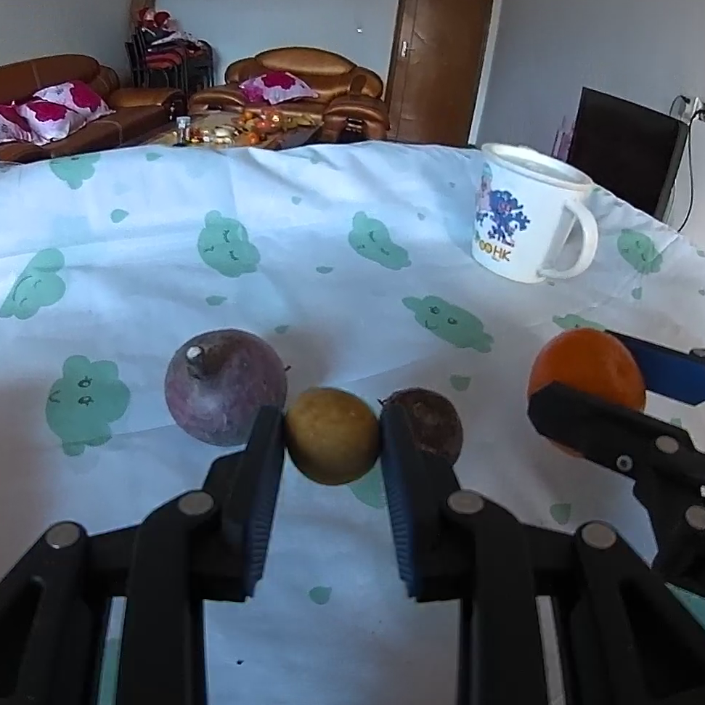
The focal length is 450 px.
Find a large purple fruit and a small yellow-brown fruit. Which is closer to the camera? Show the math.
Large purple fruit: at (225, 386), depth: about 16.3 cm
Small yellow-brown fruit: at (334, 436), depth: about 10.9 cm
Comparison: 10.9 < 16.3
Closer to the camera: small yellow-brown fruit
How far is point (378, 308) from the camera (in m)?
0.288
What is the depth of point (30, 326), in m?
0.229
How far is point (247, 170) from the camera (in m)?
0.349
